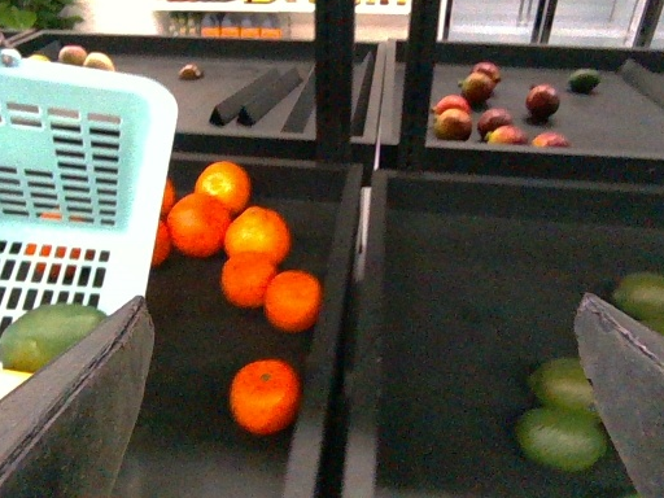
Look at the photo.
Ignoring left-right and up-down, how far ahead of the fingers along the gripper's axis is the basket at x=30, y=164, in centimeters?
32.4
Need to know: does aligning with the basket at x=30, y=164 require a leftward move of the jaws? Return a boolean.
True
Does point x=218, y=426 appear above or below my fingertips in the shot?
Below
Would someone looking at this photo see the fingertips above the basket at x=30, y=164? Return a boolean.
False
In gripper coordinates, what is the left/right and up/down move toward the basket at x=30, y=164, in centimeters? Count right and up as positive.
(-25.3, -13.3)
